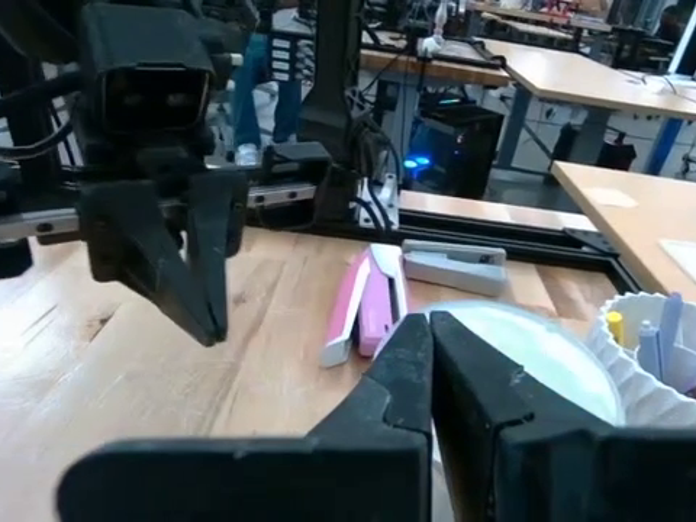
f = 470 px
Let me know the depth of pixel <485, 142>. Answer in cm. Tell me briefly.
Seen from the camera, pixel <485, 142> lies at a depth of 242.1 centimeters.

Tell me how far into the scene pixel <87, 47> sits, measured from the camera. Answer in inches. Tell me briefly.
Looking through the camera, pixel <87, 47> is about 7.9 inches away.

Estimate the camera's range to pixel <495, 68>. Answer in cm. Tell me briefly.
Seen from the camera, pixel <495, 68> lies at a depth of 193.8 centimeters.

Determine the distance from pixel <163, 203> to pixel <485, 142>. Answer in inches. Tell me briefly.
Between pixel <163, 203> and pixel <485, 142>, the distance is 94.9 inches.

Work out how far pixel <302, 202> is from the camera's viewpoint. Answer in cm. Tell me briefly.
The estimated depth of pixel <302, 202> from the camera is 28.8 centimeters.

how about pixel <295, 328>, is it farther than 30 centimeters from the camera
Yep.

